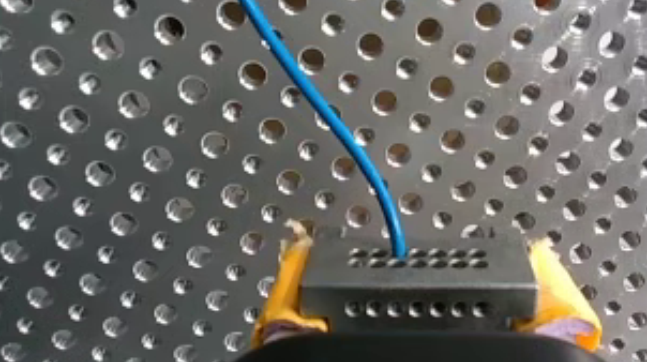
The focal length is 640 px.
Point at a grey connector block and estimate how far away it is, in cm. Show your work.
Location: (463, 283)
Edges: (303, 280), (534, 280)
Size in the image = 534 − 303 = 231 px
Physical size ≈ 4.0 cm
Distance from the camera = focal length × physical size ÷ size in the image = 640 × 4.0 ÷ 231 = 11.1 cm
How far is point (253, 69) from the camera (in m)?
0.216
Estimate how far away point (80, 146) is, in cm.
21.6
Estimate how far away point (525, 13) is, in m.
0.214
